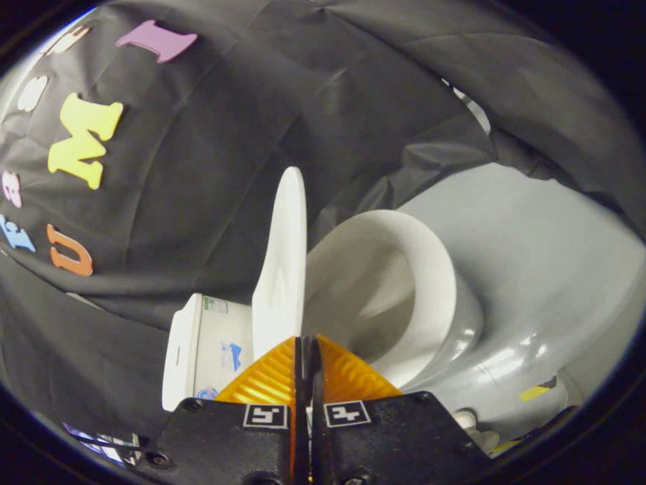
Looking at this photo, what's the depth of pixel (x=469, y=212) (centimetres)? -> 73.6
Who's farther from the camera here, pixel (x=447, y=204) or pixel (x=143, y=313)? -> pixel (x=143, y=313)
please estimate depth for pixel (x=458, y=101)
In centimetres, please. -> 62.4
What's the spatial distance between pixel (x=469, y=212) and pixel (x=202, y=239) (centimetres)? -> 106.7
